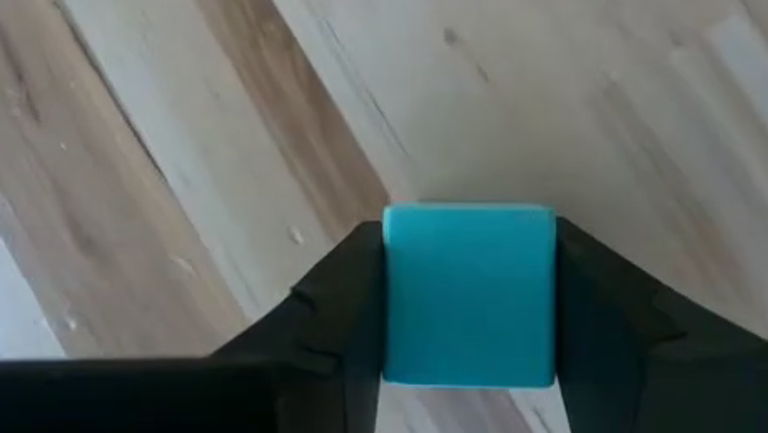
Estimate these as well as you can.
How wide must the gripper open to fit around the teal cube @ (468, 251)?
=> 0.028 metres
